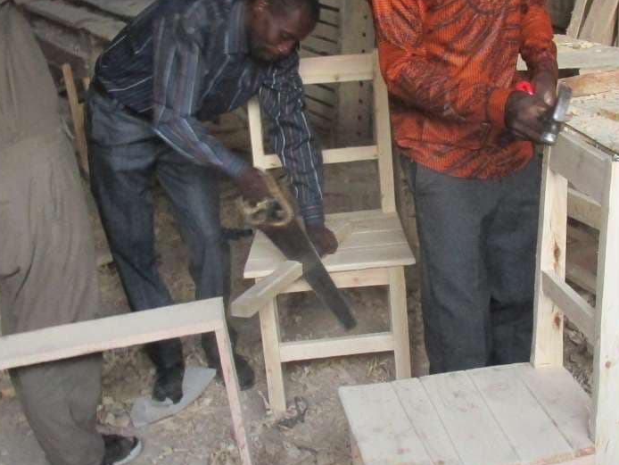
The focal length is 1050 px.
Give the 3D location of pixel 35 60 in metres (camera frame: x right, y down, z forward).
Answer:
(-0.77, -0.49, 2.99)

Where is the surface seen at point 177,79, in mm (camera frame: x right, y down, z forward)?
(-420, -489, 3360)

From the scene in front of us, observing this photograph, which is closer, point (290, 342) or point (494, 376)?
point (494, 376)

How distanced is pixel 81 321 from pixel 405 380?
3.49 feet

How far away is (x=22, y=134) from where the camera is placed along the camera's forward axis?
2.97 metres

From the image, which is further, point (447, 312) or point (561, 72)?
point (561, 72)

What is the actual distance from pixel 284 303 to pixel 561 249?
6.52ft

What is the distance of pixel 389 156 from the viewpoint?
3779 mm

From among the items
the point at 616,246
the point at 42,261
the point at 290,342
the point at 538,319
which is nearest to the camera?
the point at 616,246

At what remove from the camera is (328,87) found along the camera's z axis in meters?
6.31

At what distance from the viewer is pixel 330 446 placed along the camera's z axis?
3575 millimetres

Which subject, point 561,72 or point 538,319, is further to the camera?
point 561,72

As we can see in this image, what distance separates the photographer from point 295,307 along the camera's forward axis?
443 centimetres

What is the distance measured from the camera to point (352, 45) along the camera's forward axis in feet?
18.7

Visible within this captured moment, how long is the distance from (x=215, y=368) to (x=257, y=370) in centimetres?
16

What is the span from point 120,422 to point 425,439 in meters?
1.84

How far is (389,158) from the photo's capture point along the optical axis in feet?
12.4

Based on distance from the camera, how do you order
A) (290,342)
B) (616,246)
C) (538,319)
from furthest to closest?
(290,342) > (538,319) > (616,246)

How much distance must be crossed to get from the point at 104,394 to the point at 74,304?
0.97 m

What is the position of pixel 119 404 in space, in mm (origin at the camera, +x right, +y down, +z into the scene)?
(-713, 648, 4036)

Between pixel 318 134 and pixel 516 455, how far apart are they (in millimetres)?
4262

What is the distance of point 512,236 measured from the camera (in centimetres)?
305

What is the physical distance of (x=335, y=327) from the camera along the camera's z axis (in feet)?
14.2
